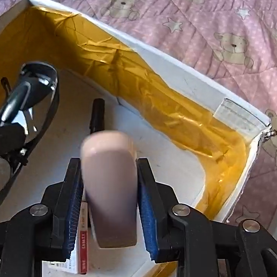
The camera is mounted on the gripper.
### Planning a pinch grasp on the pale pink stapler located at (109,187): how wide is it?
Maybe 2.2 centimeters.

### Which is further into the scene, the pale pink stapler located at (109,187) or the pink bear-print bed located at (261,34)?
The farther one is the pink bear-print bed.

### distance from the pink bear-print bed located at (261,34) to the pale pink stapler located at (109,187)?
roughly 32.7 centimeters

